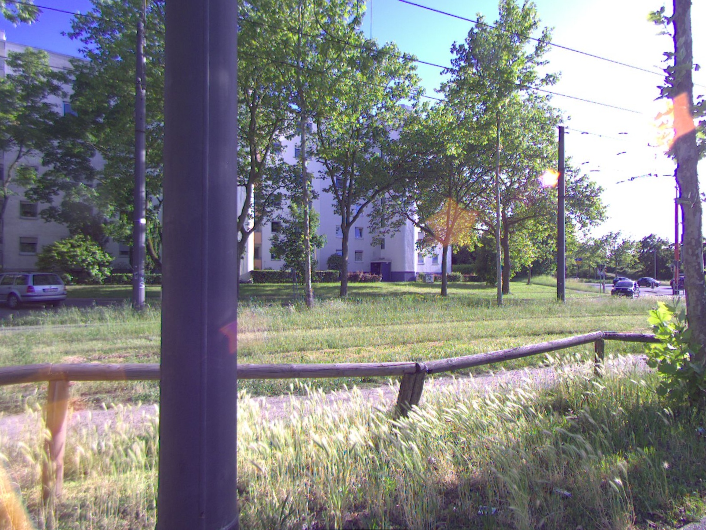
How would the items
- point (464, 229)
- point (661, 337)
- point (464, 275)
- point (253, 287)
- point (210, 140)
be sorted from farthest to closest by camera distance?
point (464, 275)
point (464, 229)
point (253, 287)
point (661, 337)
point (210, 140)

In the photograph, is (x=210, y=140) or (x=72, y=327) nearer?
(x=210, y=140)

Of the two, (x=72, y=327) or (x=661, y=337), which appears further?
(x=72, y=327)

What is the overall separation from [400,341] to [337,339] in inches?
50.2

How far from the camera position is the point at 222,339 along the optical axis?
7.92 metres

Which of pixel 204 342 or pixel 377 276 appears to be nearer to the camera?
pixel 204 342

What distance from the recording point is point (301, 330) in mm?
10141

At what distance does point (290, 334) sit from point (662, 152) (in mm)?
6643

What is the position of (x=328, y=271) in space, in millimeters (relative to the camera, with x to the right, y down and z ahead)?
(-2434, 661, 44984)

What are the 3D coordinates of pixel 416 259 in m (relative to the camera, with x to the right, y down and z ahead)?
(8.67, -0.62, 58.33)

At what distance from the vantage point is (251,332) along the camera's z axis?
9513 millimetres

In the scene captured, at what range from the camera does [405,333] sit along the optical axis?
9344mm

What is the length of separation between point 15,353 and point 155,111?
264 inches

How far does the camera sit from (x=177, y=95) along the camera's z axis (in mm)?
1843

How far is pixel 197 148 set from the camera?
6.12 ft

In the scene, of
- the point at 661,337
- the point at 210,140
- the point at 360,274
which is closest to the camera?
the point at 210,140

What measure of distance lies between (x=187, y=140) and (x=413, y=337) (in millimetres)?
7735

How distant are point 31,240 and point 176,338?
131 feet

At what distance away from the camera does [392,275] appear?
52.0 metres

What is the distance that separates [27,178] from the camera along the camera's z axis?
96.1 ft

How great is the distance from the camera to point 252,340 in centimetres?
802

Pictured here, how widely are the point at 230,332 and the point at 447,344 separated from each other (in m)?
4.87

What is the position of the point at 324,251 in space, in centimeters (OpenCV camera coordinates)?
(-329, -140, 5049)
